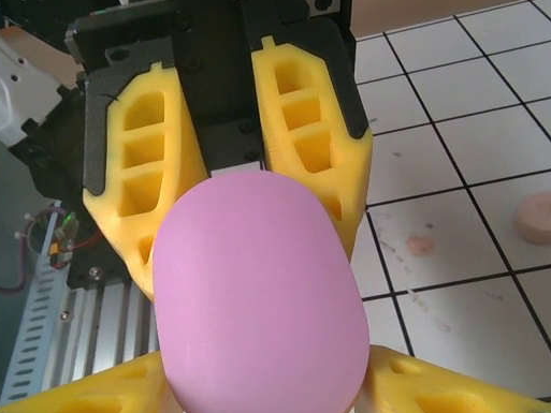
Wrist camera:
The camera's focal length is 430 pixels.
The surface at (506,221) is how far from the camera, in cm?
It's roughly 39.4 cm from the lens.
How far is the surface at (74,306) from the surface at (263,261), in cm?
Just about 40.1 cm.
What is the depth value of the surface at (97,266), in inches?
Around 17.0 in.
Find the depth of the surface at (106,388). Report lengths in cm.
Roughly 7.1 cm.
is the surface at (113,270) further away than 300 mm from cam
yes
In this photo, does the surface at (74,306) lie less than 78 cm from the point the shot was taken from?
yes
